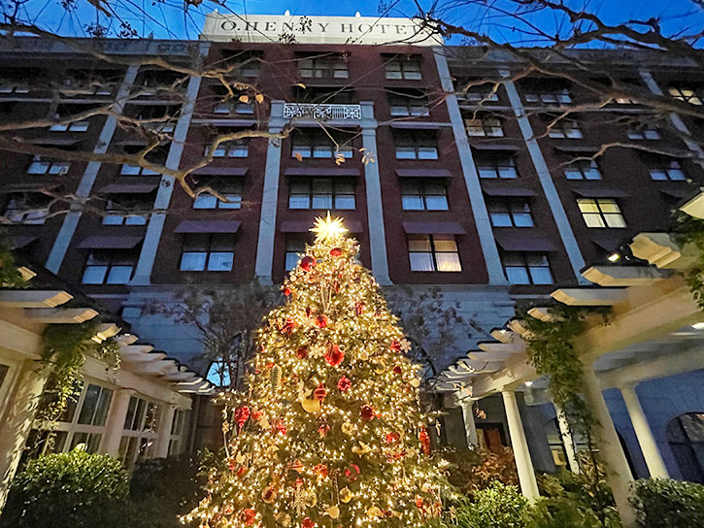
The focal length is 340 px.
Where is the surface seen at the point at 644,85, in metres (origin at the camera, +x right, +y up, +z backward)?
(2.62, 1.61, -3.22)

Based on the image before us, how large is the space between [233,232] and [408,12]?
1063 cm

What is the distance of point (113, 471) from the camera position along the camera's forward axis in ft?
14.6

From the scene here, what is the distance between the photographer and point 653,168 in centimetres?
1501

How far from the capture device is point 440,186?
14.1m

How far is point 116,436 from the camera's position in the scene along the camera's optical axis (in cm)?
574

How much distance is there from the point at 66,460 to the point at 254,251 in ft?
27.8

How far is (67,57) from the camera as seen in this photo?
339cm

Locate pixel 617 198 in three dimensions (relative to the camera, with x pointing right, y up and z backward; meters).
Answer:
(10.55, 2.61, -14.14)

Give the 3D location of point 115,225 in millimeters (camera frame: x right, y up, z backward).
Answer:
(-8750, 1405, -12030)

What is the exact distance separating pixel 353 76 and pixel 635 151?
41.9 ft

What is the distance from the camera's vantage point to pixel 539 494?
6414 millimetres

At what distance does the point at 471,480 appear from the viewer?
706 centimetres

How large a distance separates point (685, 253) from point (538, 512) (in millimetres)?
3267

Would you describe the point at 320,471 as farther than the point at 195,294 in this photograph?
No

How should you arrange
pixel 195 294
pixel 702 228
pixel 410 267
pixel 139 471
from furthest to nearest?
1. pixel 410 267
2. pixel 195 294
3. pixel 139 471
4. pixel 702 228

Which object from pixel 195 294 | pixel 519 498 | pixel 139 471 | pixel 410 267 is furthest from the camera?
pixel 410 267

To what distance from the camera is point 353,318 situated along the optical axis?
14.0 ft

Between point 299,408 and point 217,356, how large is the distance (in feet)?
20.7

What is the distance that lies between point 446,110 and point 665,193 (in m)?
9.31

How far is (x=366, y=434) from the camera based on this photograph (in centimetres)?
346

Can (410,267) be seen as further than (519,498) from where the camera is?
Yes

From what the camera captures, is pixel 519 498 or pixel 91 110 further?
pixel 519 498
